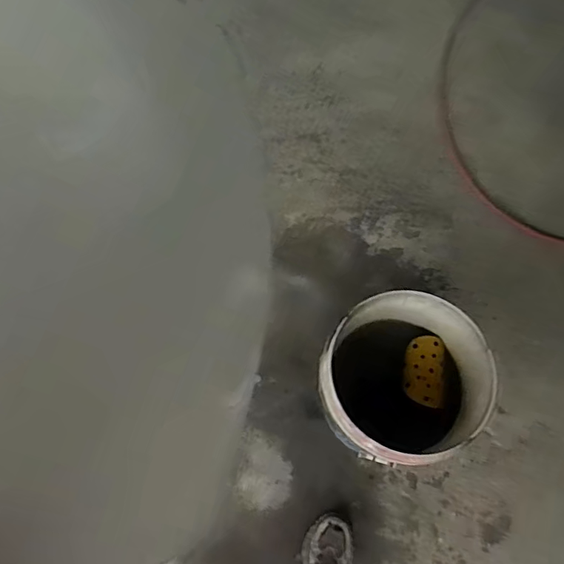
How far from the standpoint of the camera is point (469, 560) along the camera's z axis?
1.112 meters

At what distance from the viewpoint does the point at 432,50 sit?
4.864 feet

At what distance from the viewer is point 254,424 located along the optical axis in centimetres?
122.7

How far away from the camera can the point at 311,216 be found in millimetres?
1399

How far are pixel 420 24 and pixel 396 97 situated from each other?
271 millimetres

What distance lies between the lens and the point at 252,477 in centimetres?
114.2

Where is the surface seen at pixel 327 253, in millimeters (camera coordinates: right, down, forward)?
(127, -79, 1391)

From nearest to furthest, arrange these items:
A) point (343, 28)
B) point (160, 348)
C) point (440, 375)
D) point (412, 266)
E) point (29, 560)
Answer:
point (29, 560) → point (160, 348) → point (440, 375) → point (412, 266) → point (343, 28)

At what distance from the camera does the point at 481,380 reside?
92.7cm

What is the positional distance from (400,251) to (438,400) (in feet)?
1.503

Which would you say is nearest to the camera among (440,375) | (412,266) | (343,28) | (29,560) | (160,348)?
(29,560)

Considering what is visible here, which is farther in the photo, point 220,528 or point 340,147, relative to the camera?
point 340,147

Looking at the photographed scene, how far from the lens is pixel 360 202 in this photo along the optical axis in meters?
1.378

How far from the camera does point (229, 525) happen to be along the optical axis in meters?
1.107

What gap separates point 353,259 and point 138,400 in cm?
90.6

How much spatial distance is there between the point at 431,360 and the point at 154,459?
657 millimetres

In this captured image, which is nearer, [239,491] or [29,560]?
[29,560]

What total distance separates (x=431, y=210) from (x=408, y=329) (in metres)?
0.474

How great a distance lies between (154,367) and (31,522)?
0.191 meters

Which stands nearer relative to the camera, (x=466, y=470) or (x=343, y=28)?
(x=466, y=470)

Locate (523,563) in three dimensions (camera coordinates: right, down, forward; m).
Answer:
(0.558, 0.651, 1.154)

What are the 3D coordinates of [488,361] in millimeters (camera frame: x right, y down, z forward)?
(378, 145, 912)

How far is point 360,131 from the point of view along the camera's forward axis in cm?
143.8
